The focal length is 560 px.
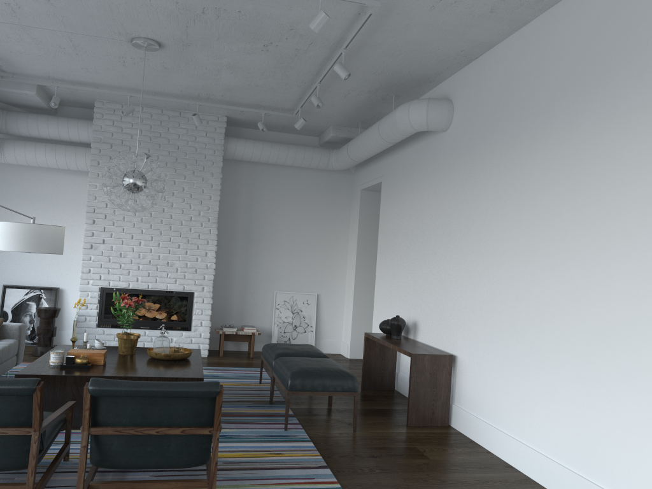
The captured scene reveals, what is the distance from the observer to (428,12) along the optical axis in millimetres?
4152

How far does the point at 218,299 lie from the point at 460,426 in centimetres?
434

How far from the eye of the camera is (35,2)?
14.6 feet

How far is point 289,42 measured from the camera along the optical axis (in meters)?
4.90

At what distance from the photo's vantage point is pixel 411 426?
4791 mm

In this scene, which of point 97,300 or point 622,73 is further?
point 97,300

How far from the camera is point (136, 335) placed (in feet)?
16.5

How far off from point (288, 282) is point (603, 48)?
5682 millimetres

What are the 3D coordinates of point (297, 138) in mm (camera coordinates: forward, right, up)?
(8405, -422, 1578)

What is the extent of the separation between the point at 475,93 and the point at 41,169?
5775 millimetres

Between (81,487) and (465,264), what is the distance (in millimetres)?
3391

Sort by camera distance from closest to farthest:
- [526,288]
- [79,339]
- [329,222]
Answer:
1. [526,288]
2. [79,339]
3. [329,222]

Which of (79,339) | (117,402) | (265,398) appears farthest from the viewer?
(79,339)

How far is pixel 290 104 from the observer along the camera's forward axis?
681cm

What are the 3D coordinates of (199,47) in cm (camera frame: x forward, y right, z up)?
(516, -116, 180)

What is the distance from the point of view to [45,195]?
24.9 feet

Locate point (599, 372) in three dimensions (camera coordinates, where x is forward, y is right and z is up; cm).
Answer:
(323, 156, -73)

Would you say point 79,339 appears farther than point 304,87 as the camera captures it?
Yes

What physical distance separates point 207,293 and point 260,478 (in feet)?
14.1

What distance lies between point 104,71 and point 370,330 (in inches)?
190

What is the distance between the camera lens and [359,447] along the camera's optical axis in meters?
4.14

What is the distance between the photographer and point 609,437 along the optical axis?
3116mm

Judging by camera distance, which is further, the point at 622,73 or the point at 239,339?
the point at 239,339
